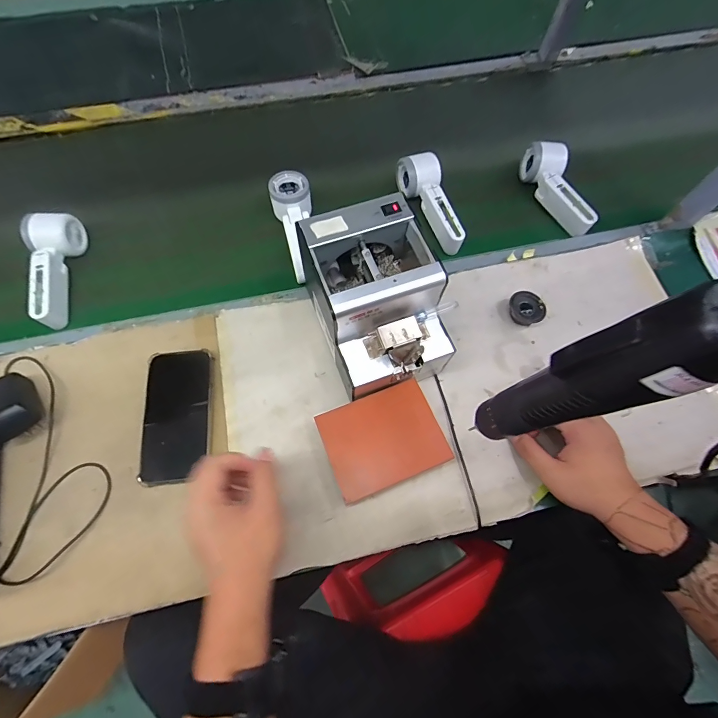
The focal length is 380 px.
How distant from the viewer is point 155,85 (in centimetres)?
72.7

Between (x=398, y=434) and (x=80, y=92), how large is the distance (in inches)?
34.84

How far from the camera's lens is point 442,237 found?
579mm

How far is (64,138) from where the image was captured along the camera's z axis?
682 mm

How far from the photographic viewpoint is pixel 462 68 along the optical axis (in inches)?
29.84

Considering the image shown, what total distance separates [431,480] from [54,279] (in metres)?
0.569

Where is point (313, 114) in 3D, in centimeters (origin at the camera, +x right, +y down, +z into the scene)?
(-9.0, -48.0, 74.5)

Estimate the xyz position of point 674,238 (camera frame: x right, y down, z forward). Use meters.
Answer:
(0.491, -0.187, 0.590)

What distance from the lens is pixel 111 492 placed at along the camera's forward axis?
43.9 cm

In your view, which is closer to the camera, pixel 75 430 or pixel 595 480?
pixel 595 480

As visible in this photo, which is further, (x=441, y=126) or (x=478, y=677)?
(x=441, y=126)

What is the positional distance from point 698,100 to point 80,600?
59.90 inches

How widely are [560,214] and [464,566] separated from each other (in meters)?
0.607

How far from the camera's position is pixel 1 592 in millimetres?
399

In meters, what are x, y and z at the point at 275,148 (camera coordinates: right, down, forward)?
(-0.167, -0.420, 0.757)

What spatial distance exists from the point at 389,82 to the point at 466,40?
23.5 centimetres

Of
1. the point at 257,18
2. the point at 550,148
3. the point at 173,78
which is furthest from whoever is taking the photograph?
the point at 257,18

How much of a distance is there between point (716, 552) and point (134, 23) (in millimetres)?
1298

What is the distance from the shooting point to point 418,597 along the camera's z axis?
2.002 ft

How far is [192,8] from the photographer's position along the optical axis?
836 mm

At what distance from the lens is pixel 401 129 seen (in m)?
0.810

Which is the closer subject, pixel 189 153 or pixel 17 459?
pixel 17 459

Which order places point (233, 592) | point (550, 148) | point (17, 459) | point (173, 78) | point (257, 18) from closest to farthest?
point (233, 592) → point (17, 459) → point (550, 148) → point (173, 78) → point (257, 18)
